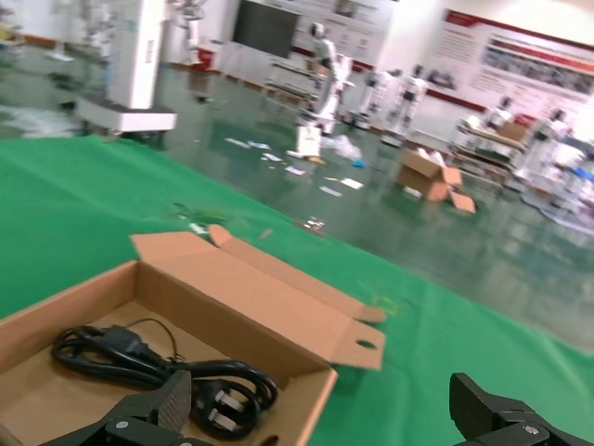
Query: What is the distance between the camera and the point at x=290, y=373? In feet, please. Digits only.
Result: 1.2
Query: Estimate the real-world distance between the point at x=281, y=139 and the point at x=420, y=206. In feet, please. Digits only.
Result: 6.0
Query: Is the camera more than 34 ft away from the point at x=259, y=16?
Result: no
Query: Let me check the distance from the point at x=425, y=136 to the point at x=259, y=16. In feet, please. Digits only.
Result: 10.3
Query: Give the depth of the point at x=425, y=136 relative to the camera. In feet, please. Digits only.
Result: 17.6
